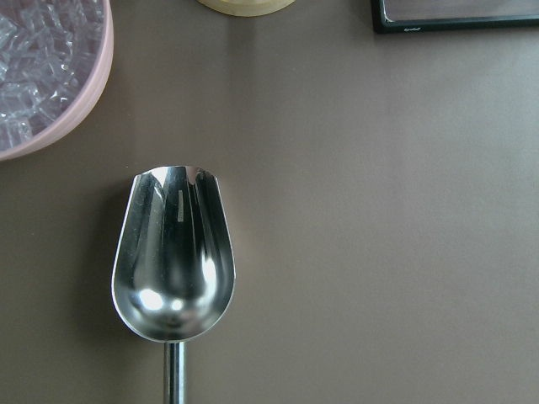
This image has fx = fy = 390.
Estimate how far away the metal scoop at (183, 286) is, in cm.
31.6
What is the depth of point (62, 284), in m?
0.346
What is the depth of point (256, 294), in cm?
36.1
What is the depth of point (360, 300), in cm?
37.0
